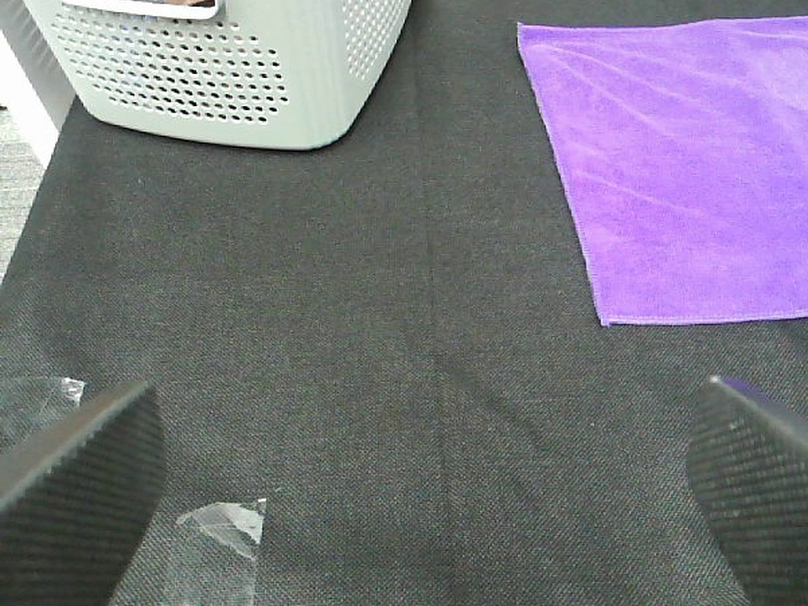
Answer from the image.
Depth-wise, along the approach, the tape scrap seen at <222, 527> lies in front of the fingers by 17.7 centimeters.
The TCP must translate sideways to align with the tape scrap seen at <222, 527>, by 10.5 centimeters to the left.
